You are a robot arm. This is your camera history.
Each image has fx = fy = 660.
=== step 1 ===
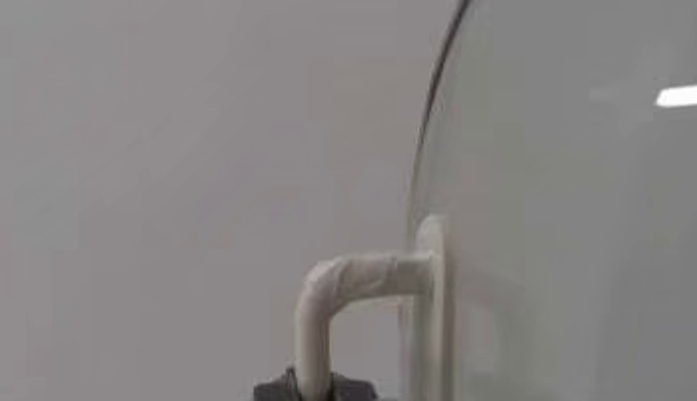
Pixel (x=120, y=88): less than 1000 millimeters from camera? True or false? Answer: true
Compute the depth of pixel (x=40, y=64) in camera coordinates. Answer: roughly 577 millimeters
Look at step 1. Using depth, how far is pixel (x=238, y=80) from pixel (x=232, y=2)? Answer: roughly 65 millimeters
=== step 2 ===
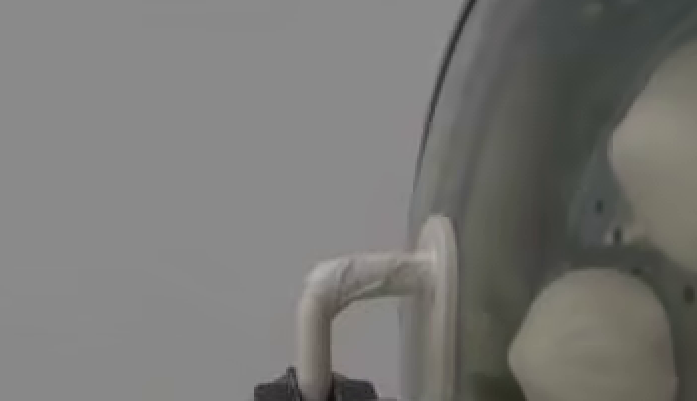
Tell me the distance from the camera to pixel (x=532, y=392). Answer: roughly 266 millimeters
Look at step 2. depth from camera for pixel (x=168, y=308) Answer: roughly 485 millimeters
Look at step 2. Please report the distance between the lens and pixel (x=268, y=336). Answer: roughly 498 millimeters
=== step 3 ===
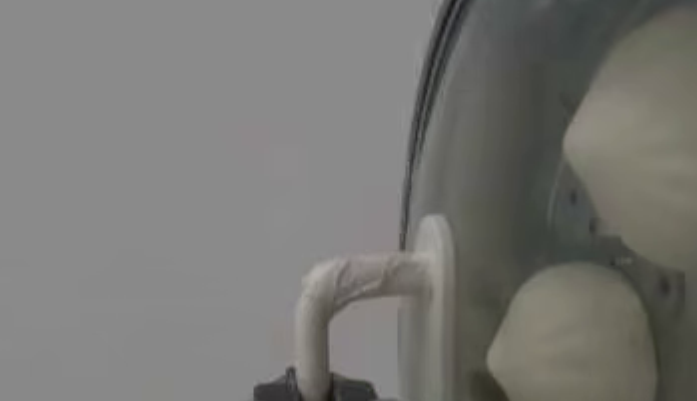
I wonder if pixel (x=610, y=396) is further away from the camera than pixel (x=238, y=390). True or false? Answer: false
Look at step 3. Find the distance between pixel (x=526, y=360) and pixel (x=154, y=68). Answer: roughly 351 millimeters
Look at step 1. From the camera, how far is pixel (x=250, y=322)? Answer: roughly 551 millimeters
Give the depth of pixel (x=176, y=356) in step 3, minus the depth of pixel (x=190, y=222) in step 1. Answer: -76 millimeters
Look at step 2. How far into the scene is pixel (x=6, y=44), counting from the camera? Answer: roughly 467 millimeters
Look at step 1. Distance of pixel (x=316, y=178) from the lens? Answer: roughly 544 millimeters
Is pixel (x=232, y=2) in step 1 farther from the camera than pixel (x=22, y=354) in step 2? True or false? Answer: true
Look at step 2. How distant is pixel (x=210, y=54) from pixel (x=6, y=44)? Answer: roughly 151 millimeters
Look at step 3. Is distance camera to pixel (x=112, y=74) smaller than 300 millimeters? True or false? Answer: false
